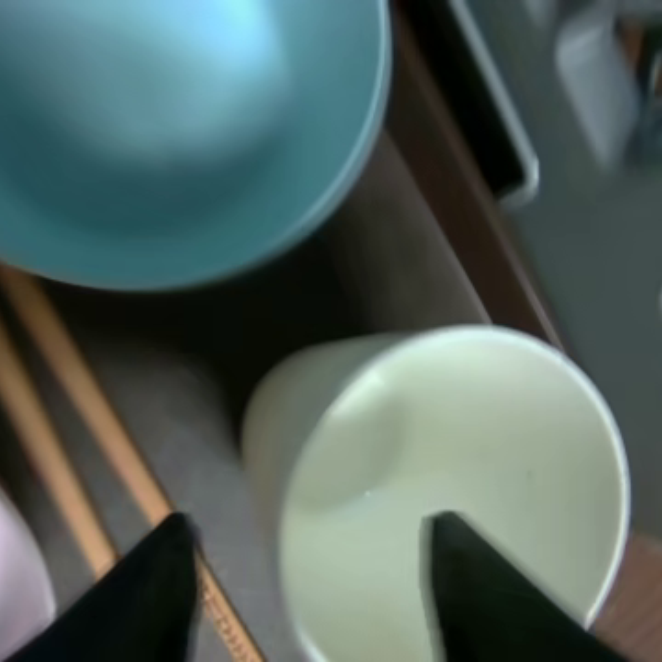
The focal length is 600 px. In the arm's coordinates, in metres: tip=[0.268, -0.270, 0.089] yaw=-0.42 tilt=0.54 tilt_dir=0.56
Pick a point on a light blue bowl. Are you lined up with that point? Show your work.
Light blue bowl: at (98, 127)
Spot straight below the gripper: (280, 521)
Error right in the image ≈ -0.032 m
Error up in the image ≈ 0.090 m
Image right, in the arm's axes = (cos(yaw), sin(yaw)) = (cos(-0.42), sin(-0.42)) = (0.913, -0.408)
Image up, in the arm's axes = (-sin(yaw), cos(yaw)) = (0.408, 0.913)
Move = error right × image right + error up × image up = -0.032 × (0.913, -0.408) + 0.090 × (0.408, 0.913) = (0.008, 0.095) m
New position = tip + move = (0.268, -0.270) + (0.008, 0.095) = (0.276, -0.175) m
Length of the move = √(0.008² + 0.095²) = 0.095 m
Lined up (within 0.02 m)? 0.095 ≥ 0.02, so no
